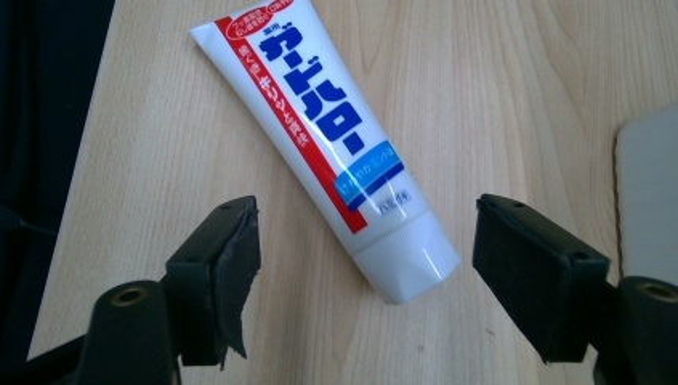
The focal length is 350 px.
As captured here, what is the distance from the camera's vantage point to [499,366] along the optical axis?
0.167 metres

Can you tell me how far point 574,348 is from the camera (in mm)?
70

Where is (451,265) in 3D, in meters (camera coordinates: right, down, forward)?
(0.043, 0.028, 0.135)

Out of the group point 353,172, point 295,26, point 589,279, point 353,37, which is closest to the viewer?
point 589,279

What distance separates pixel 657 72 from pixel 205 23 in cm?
27.8

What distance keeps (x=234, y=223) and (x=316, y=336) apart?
0.092m

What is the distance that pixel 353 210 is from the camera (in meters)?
0.134

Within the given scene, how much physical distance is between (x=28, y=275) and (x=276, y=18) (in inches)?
6.84

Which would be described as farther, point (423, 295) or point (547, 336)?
point (423, 295)

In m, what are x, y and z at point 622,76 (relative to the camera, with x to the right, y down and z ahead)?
(0.179, -0.073, 0.218)

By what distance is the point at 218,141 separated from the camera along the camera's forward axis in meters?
0.162

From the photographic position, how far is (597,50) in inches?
8.60

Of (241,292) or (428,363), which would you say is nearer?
(241,292)

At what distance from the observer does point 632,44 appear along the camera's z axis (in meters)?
0.226

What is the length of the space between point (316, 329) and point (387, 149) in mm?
84

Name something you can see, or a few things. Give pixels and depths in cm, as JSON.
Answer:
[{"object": "tube", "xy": [327, 137], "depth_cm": 13.9}]

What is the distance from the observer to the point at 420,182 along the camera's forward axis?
178 millimetres

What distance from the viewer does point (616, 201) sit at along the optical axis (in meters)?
0.198
